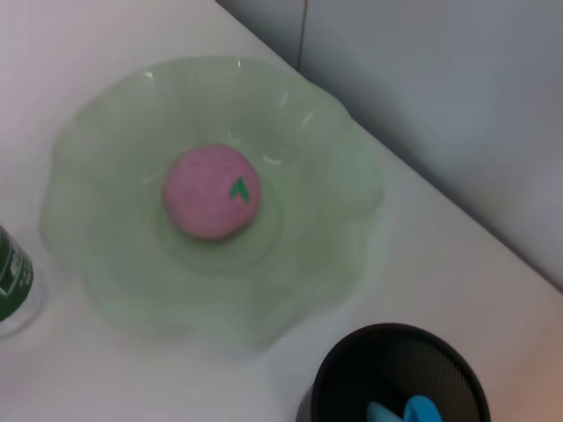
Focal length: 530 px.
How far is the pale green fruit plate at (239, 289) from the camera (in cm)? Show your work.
Real size: about 21.2 cm
Edge pixels: (52, 171), (367, 219)
Size in the image = sqrt((367 - 52)^2 + (219 - 171)^2) = 319 px
Depth = focal length * real size / size in the image = 530 * 21.2 / 319 = 35.2 cm
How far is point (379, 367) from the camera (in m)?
0.27
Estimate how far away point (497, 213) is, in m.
0.41
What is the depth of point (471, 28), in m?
0.33
